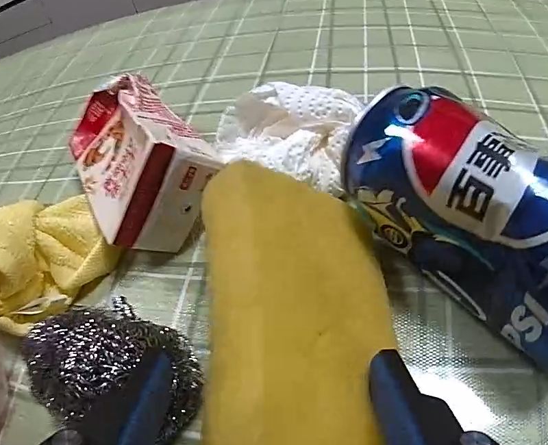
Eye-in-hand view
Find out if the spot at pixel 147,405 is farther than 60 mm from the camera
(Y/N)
Y
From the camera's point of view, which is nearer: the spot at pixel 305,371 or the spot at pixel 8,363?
The spot at pixel 305,371
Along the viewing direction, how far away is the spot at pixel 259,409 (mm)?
97 mm
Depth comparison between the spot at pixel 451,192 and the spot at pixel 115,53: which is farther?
The spot at pixel 115,53
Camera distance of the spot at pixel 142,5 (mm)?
1510 mm
